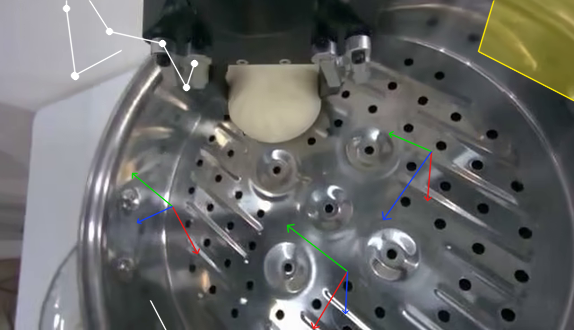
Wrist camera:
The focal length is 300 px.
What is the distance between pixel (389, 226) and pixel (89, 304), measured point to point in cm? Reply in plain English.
I get 20 cm.

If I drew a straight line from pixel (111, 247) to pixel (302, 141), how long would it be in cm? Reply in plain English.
Roughly 16 cm in a straight line.

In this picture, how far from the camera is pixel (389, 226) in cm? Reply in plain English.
20 cm.

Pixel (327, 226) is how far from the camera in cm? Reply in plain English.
I'd estimate 22 cm.

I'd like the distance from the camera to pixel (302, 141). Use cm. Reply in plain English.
That's 24 cm.

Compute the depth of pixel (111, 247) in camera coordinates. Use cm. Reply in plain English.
Somewhere near 20 cm.

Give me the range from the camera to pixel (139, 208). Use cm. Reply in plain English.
Approximately 23 cm.

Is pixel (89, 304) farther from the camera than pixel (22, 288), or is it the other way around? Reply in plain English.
Pixel (22, 288), by depth.

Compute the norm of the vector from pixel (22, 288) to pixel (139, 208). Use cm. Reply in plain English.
Estimated: 41 cm.

